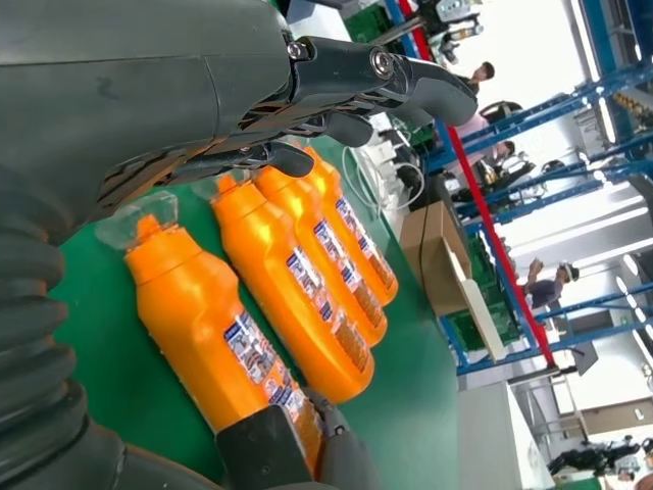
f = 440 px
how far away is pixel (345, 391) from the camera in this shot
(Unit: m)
0.467

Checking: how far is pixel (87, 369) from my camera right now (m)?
0.299

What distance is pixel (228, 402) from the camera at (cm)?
32.6

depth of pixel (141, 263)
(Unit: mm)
327

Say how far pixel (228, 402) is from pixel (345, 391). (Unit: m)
0.173

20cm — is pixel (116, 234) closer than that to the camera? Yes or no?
No

